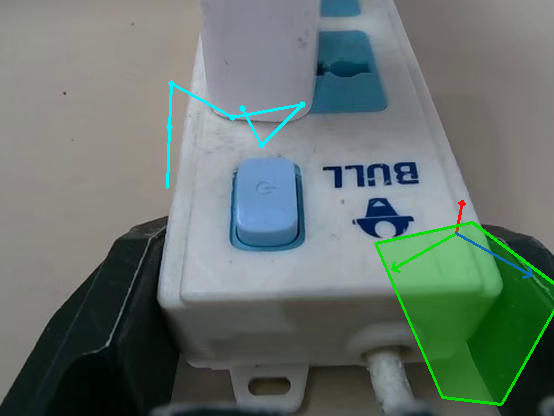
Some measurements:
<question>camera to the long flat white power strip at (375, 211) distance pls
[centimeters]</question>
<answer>Approx. 7.8 cm.</answer>
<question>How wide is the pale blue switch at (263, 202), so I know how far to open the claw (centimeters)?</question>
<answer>Approx. 1.2 cm.</answer>
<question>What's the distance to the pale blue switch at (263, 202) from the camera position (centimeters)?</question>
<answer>Approx. 7.5 cm.</answer>
